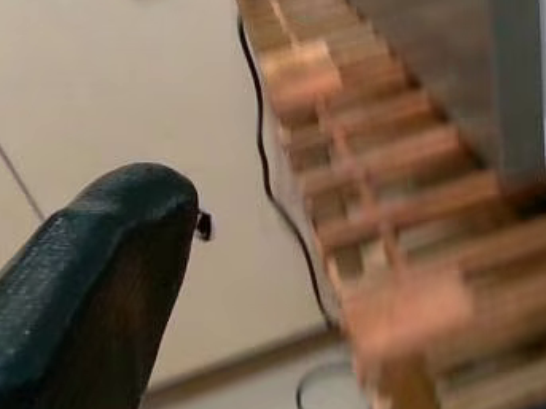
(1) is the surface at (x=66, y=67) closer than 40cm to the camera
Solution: no
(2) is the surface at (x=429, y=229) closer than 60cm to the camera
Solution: yes
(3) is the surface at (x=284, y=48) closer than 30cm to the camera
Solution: no
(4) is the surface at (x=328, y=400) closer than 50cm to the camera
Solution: no
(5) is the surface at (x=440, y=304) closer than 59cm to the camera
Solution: yes
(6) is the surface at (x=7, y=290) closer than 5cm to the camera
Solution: no
